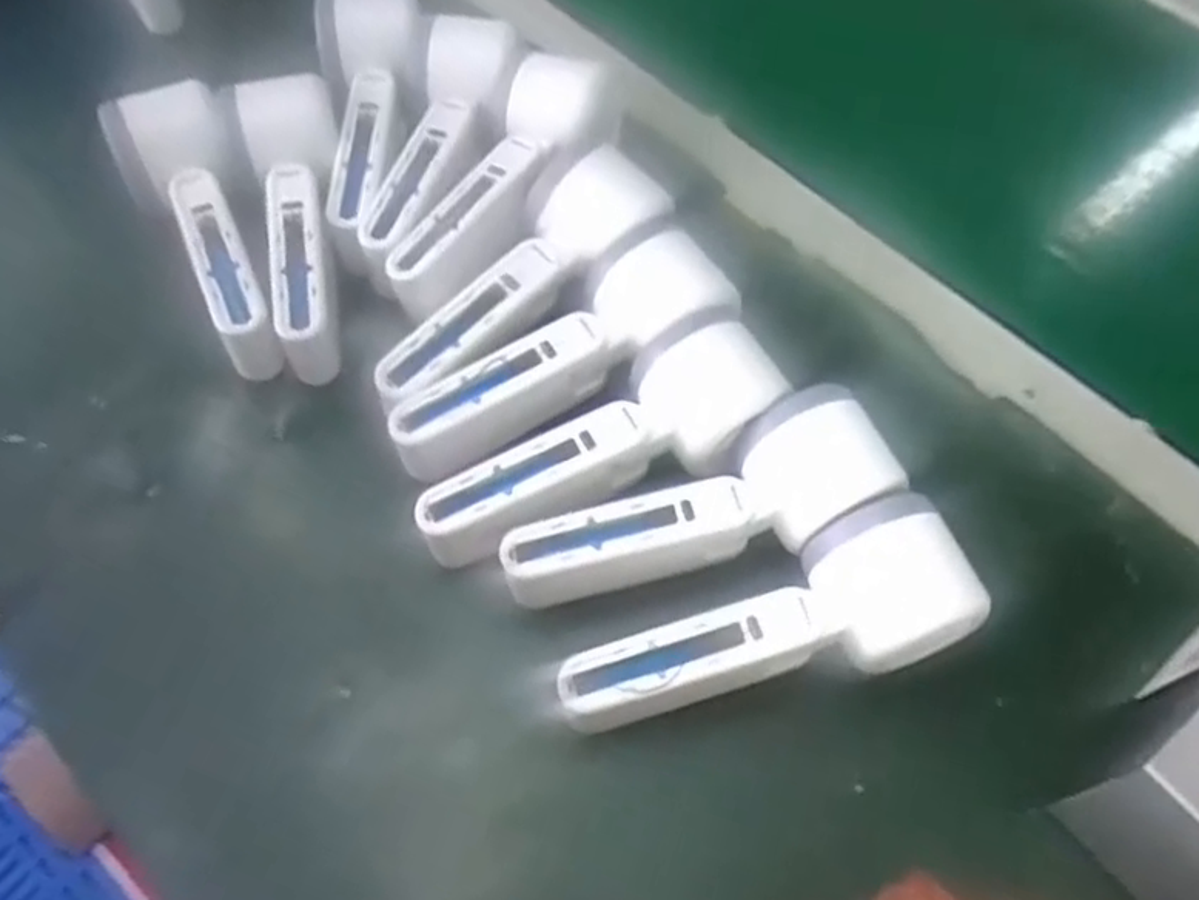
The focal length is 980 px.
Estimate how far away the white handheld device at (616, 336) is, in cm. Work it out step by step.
Edges: (408, 468), (715, 264)
Physical span ≈ 16.4 cm
Span in pixels = √((715 − 408)² + (468 − 264)²) = 369 px
Depth = focal length × physical span / span in pixels = 980 × 16.4 / 369 = 43.6 cm
